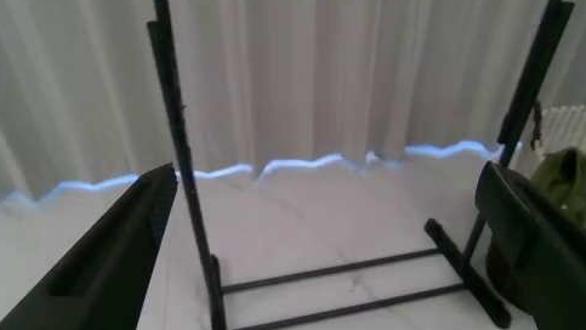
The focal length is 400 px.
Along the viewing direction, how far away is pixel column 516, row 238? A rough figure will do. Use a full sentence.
The camera depth at pixel column 516, row 238 is 0.2 m.
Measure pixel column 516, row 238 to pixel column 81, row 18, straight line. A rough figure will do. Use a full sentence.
The distance of pixel column 516, row 238 from pixel column 81, row 18 is about 1.3 m.
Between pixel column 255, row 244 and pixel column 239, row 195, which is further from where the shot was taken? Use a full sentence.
Comparing pixel column 239, row 195 with pixel column 255, row 244, the object at greater depth is pixel column 239, row 195.
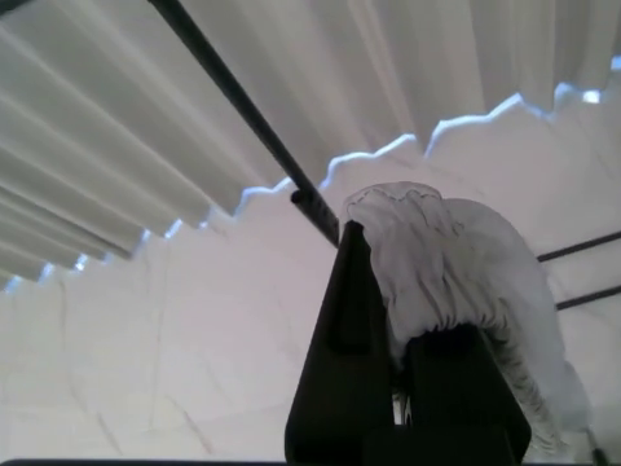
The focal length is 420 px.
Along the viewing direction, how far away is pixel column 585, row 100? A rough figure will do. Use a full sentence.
The camera depth at pixel column 585, row 100 is 1.3 m.
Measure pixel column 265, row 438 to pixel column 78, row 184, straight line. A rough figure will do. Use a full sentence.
The distance of pixel column 265, row 438 from pixel column 78, row 184 is about 1.1 m.
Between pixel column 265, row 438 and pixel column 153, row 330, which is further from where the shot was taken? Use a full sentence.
Comparing pixel column 153, row 330 with pixel column 265, row 438, the object at greater depth is pixel column 153, row 330.
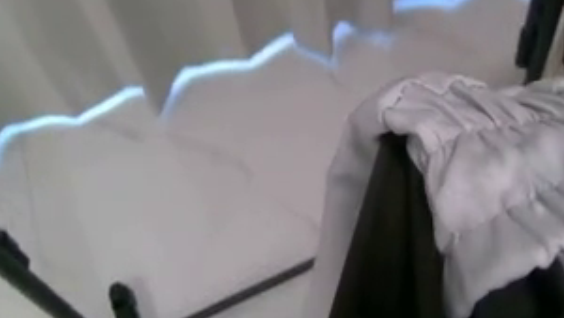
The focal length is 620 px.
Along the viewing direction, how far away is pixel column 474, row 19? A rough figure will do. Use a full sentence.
The camera depth at pixel column 474, row 19 is 1.6 m.
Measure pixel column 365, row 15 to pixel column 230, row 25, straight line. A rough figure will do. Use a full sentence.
The distance of pixel column 365, row 15 from pixel column 230, row 25 is about 0.3 m.
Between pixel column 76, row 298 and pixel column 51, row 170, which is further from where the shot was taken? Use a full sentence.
Comparing pixel column 51, row 170 with pixel column 76, row 298, the object at greater depth is pixel column 51, row 170.
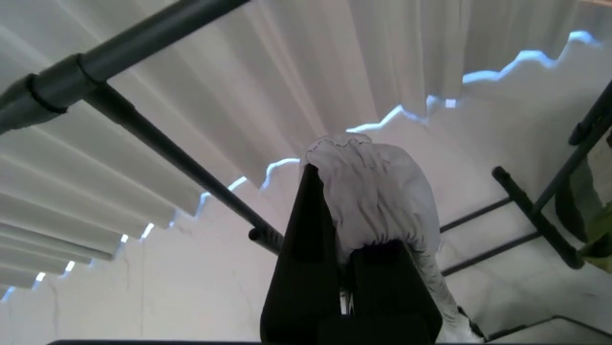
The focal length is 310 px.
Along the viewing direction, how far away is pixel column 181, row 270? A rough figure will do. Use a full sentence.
The camera depth at pixel column 181, row 270 is 1.5 m.
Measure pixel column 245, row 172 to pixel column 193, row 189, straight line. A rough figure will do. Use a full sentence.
The distance of pixel column 245, row 172 from pixel column 193, row 189 is about 0.3 m.
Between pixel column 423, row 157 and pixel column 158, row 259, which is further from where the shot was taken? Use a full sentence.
Comparing pixel column 158, row 259 with pixel column 423, row 157, the object at greater depth is pixel column 158, row 259.
